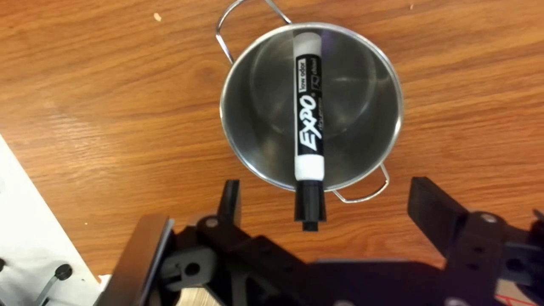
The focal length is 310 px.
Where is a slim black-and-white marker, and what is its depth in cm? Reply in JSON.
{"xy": [307, 41], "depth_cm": 17.9}
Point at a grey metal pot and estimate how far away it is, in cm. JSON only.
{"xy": [361, 84], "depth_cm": 22.0}
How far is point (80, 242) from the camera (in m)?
0.353
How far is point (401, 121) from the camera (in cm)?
15.6
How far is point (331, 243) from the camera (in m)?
0.304
